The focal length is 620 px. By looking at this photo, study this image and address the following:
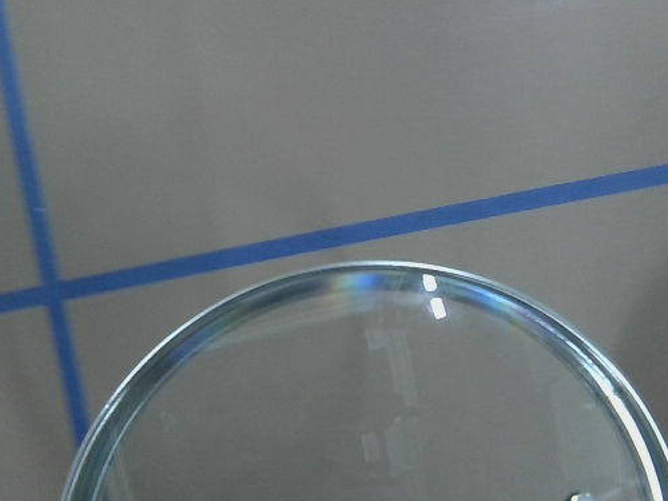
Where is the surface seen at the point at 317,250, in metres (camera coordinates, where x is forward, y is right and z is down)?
(0.320, -0.009, 0.000)

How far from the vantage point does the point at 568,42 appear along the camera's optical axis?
32.0cm

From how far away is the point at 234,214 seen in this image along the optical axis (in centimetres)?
32.2

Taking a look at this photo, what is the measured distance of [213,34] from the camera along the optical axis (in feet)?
1.067

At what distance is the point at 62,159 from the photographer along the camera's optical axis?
0.325m

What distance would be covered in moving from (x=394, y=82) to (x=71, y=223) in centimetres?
18.3

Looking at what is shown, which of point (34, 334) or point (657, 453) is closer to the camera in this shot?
point (657, 453)

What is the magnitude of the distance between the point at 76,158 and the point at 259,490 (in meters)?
0.194

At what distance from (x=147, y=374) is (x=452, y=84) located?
211 millimetres

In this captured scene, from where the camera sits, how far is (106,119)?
1.067ft

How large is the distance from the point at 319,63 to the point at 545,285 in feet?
0.535

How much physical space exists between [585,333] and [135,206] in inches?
9.47

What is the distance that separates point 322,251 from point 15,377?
0.563 feet

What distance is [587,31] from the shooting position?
320mm

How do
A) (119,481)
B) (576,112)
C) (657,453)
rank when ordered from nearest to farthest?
(657,453)
(119,481)
(576,112)

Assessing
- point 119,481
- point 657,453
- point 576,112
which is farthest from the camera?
point 576,112

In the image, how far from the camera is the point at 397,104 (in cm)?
32.1

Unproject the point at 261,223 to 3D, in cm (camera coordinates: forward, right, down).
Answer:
(32.1, -3.8, -1.4)

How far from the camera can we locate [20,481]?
320mm

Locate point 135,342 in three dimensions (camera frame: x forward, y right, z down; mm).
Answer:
(320, -102, 48)

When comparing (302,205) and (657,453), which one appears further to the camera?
(302,205)

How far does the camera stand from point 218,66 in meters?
0.324
